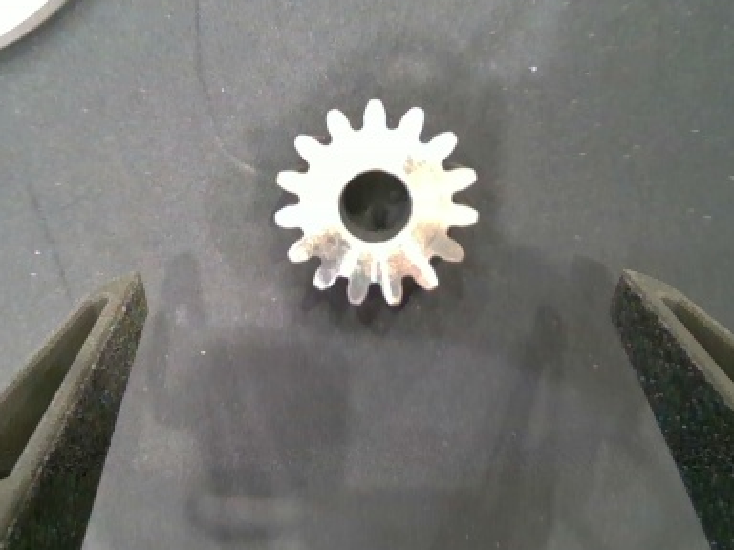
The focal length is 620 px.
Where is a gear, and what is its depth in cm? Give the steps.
Position in the image: (392, 251)
Edges: (376, 100), (376, 281)
Size in the image = 281 − 100 = 181 px
Actual size ≈ 3.7 cm
Depth = focal length × actual size ÷ size in the image = 620 × 3.7 ÷ 181 = 12.7 cm
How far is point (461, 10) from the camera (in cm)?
13.8
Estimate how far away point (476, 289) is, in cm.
15.6
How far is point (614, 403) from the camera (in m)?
0.161
